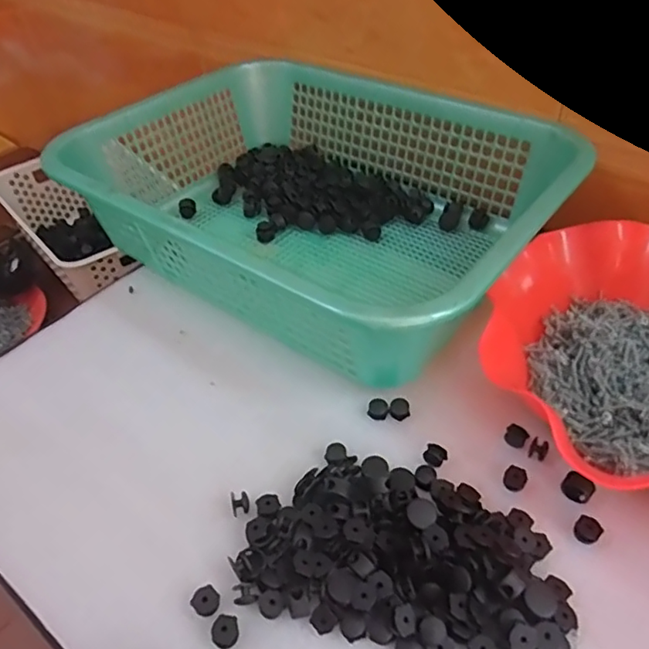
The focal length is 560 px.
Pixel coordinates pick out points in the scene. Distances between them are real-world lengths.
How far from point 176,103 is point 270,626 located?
1.568 ft

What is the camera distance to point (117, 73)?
1.55 metres

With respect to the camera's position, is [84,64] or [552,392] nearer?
[552,392]

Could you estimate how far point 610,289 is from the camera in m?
0.42

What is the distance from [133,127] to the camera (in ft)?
1.73

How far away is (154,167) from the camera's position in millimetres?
559

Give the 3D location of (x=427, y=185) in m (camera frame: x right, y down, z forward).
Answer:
(0.102, -0.138, 0.560)

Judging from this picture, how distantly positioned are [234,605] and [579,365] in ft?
0.85

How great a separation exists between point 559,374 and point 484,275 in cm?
10.0

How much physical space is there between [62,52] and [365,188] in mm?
1305

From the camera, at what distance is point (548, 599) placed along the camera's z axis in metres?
0.28

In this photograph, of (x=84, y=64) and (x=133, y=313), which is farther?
(x=84, y=64)

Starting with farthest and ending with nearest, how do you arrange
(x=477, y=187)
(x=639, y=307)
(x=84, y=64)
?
1. (x=84, y=64)
2. (x=477, y=187)
3. (x=639, y=307)

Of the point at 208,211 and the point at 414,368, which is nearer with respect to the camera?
the point at 414,368

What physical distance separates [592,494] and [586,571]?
0.04m

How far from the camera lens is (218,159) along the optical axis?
2.022 feet

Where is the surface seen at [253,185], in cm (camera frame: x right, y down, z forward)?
(-7.1, -14.0, 57.0)

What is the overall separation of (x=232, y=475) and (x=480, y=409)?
0.548 ft

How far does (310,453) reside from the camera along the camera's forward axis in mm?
367

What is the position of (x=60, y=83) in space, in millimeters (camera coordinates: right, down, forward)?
(-717, -656, 1532)

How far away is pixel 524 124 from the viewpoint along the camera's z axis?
48.3cm

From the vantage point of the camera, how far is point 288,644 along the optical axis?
28.7cm

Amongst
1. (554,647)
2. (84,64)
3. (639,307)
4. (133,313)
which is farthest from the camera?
(84,64)
